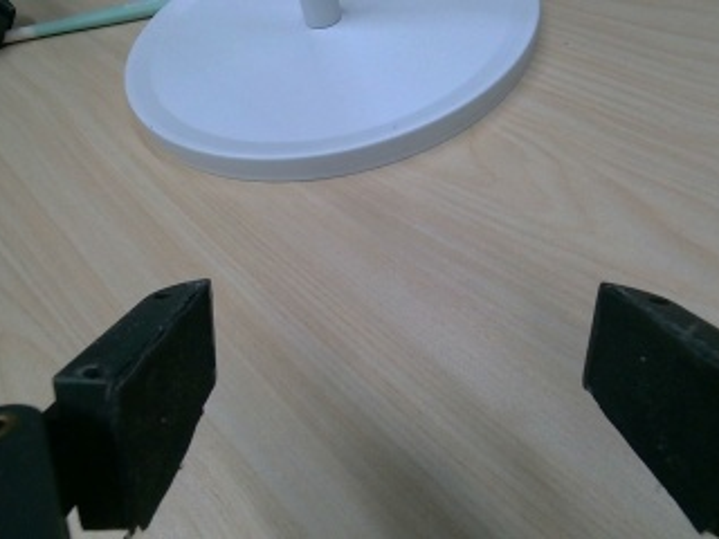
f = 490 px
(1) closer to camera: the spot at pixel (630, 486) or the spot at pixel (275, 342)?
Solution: The spot at pixel (630, 486)
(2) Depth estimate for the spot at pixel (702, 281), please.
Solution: 14.7 cm
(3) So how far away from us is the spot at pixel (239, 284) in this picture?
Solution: 17.2 cm
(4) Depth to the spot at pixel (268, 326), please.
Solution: 16.0 cm
